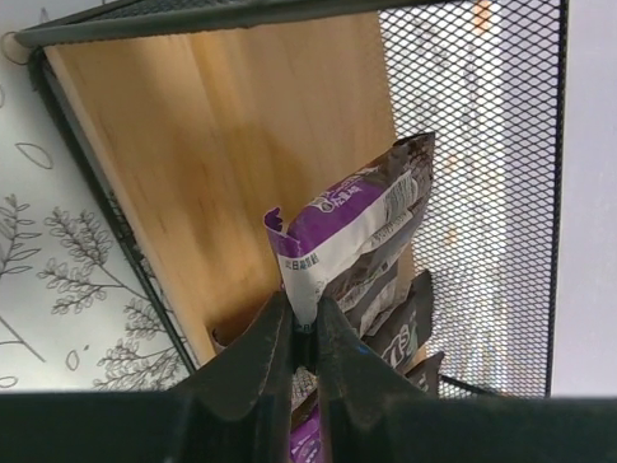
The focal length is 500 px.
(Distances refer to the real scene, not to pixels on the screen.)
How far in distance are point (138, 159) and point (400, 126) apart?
0.18 metres

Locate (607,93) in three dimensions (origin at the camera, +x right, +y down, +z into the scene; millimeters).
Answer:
(225, -104, 374)

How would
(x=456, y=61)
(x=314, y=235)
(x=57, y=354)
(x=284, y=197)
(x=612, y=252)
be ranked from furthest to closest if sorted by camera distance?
(x=612, y=252)
(x=456, y=61)
(x=284, y=197)
(x=57, y=354)
(x=314, y=235)

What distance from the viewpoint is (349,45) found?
22.2cm

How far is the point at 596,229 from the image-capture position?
0.44 metres

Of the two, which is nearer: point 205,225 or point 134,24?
point 134,24

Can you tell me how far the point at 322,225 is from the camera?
0.14m

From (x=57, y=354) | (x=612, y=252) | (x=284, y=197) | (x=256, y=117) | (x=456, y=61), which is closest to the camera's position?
(x=57, y=354)

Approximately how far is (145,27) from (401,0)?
5.4 cm

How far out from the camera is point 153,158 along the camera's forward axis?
160 millimetres

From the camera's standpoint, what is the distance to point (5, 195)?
0.14 m

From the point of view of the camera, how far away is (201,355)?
0.637 feet

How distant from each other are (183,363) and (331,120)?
0.400 ft

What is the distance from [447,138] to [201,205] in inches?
8.76

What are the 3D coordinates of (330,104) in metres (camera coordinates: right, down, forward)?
(0.009, -0.055, 0.220)

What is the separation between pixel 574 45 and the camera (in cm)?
37.3

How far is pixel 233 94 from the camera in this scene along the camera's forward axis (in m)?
0.18

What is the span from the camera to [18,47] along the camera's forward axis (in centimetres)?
13.8

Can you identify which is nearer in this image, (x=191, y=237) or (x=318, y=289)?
(x=318, y=289)

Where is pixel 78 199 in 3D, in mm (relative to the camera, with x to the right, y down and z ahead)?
(-73, -10, 159)

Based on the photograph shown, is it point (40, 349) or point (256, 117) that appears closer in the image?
point (40, 349)

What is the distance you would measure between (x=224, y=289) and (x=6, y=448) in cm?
16.3

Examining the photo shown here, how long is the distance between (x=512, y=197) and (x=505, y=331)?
5.96 inches
